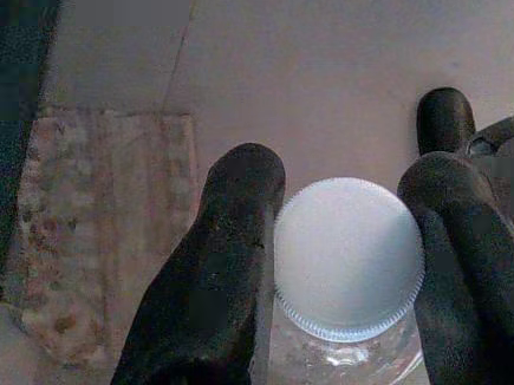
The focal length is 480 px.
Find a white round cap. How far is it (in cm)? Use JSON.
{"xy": [347, 249], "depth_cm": 8.5}
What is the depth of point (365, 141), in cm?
63.6
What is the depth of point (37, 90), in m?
0.669
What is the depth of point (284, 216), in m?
0.087
